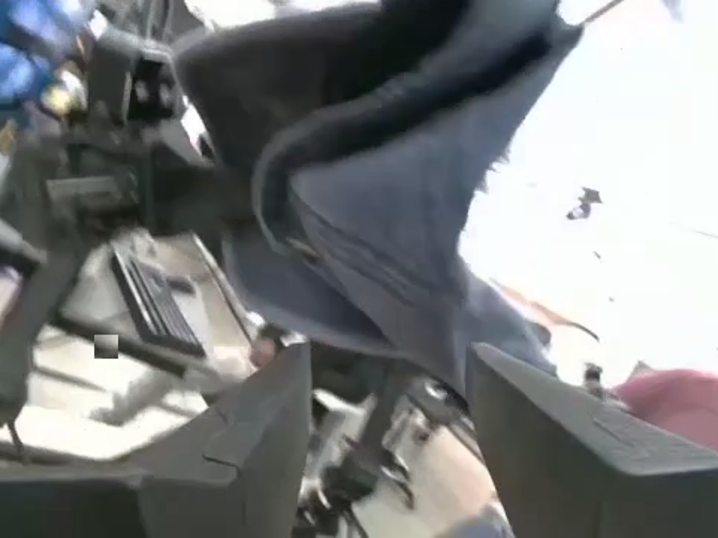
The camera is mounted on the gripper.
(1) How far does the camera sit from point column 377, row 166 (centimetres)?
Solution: The depth is 16.7 cm.
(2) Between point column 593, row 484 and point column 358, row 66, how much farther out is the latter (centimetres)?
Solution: Something like 11.5 cm.
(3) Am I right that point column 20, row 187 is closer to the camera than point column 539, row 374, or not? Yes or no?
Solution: No
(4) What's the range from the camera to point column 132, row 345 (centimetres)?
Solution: It's 103.3 cm away.
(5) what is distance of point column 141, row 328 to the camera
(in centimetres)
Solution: About 106.4 cm.
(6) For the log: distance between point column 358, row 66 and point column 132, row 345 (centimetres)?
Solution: About 101.8 cm, straight-line.
